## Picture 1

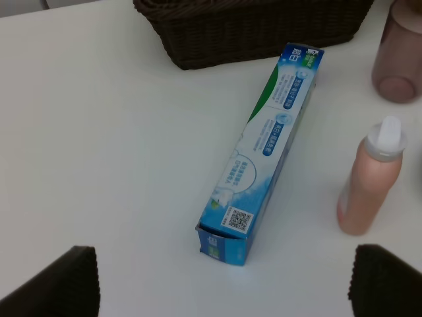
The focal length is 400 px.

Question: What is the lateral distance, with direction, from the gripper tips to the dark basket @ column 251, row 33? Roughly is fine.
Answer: Right by 4 centimetres

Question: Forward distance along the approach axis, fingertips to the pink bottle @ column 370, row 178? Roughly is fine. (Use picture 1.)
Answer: 17 centimetres

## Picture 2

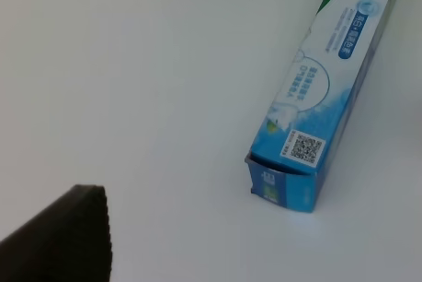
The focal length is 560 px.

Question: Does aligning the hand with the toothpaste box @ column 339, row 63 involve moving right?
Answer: Yes

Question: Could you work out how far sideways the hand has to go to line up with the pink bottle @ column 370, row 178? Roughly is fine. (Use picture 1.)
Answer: Right by 11 centimetres

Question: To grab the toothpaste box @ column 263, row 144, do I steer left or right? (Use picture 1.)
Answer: Right

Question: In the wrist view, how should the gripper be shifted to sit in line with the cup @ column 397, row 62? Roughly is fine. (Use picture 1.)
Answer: Right by 18 centimetres; up by 1 centimetre

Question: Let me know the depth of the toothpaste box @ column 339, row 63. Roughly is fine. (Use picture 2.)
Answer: 35 centimetres

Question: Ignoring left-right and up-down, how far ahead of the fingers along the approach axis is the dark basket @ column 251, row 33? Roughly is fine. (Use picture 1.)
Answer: 38 centimetres

